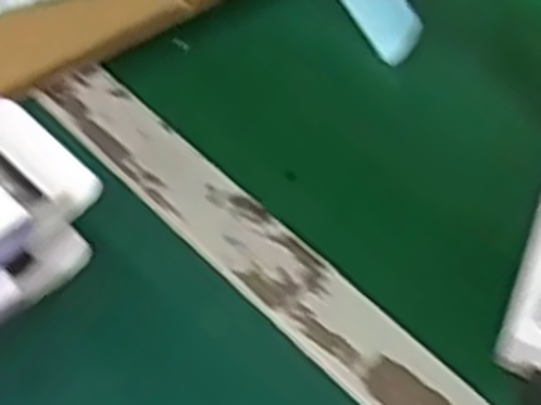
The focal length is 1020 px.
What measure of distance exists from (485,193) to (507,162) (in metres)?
0.025

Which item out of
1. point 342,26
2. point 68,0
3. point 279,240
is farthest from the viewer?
point 342,26

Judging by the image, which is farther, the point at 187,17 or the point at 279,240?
the point at 187,17

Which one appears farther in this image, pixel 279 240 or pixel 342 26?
pixel 342 26

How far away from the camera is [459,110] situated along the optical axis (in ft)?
2.023

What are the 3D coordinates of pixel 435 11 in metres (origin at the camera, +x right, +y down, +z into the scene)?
(0.101, -0.117, 0.630)

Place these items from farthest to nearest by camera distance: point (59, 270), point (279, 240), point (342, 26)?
point (342, 26), point (279, 240), point (59, 270)

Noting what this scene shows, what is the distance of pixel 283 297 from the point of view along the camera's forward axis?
44.5cm

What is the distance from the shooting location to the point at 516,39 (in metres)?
0.641

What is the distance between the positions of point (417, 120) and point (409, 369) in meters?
0.216

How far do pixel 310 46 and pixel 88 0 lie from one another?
13.3 centimetres

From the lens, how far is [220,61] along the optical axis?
0.581 m

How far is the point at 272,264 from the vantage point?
45.9 centimetres

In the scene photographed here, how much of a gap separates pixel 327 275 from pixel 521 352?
0.087 meters

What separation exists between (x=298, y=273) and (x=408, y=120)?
0.609 ft

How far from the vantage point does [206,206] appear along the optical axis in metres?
0.479

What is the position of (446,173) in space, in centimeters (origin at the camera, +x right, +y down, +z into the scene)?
(10.3, -1.8, 60.9)

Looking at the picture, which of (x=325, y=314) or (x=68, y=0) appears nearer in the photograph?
(x=325, y=314)

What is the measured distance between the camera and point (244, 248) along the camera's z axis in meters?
0.464

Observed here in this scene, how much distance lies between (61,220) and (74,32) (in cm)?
17.5

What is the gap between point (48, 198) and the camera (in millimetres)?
388

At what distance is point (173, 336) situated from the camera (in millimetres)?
452

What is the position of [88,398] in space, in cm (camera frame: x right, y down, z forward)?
(-8.0, 8.6, 44.8)
